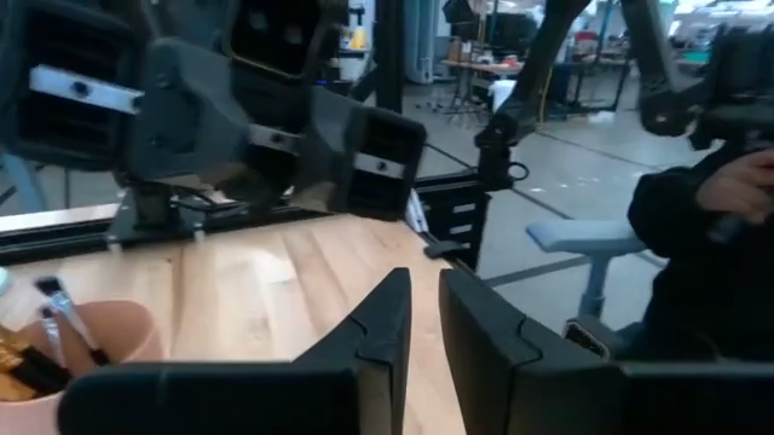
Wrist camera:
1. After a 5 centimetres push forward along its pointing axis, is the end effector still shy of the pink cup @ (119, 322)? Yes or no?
Yes
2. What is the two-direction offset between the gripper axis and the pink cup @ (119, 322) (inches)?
6.8 inches to the left, 3.2 inches down
